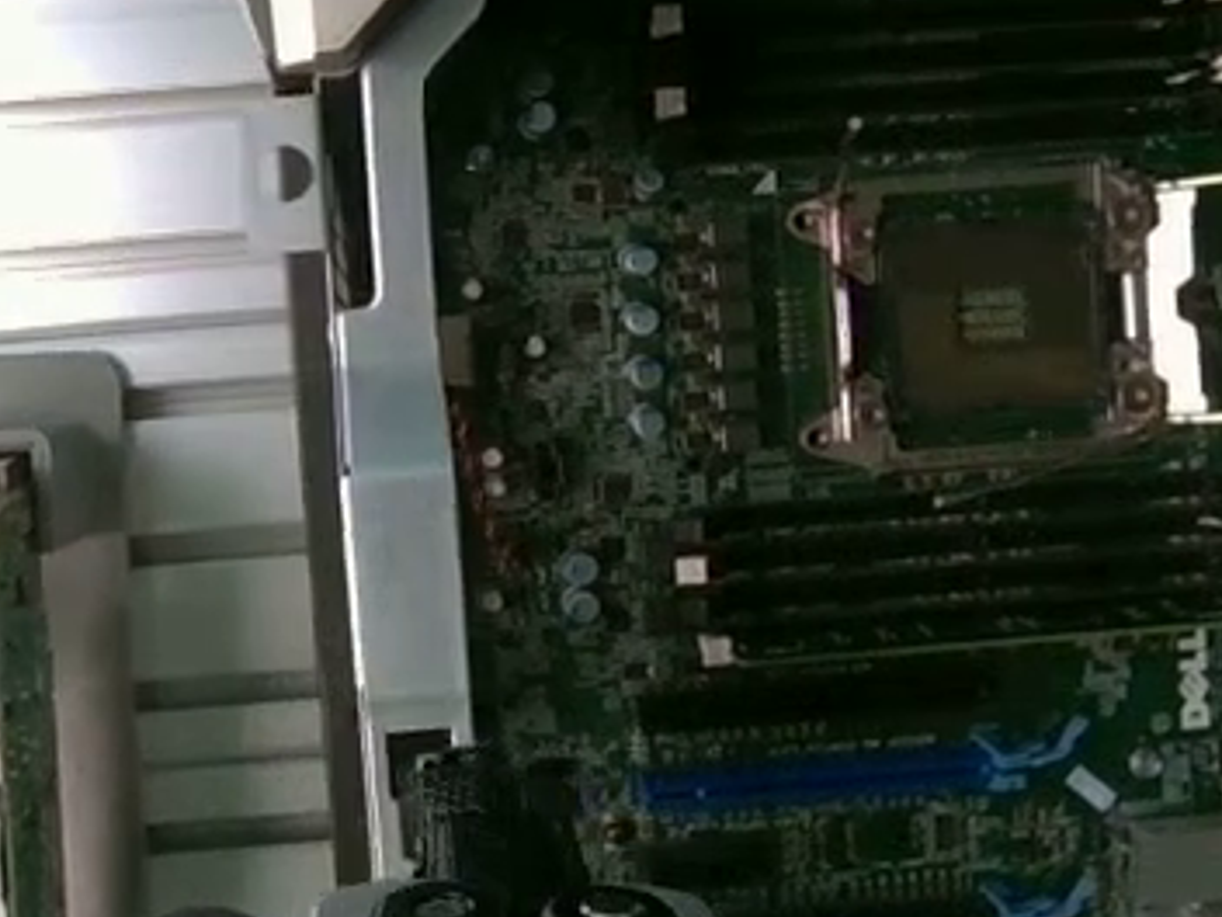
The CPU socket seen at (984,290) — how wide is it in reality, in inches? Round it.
~3 in

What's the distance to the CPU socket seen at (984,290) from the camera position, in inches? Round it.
~14 in

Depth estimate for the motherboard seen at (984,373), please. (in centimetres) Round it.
~35 cm

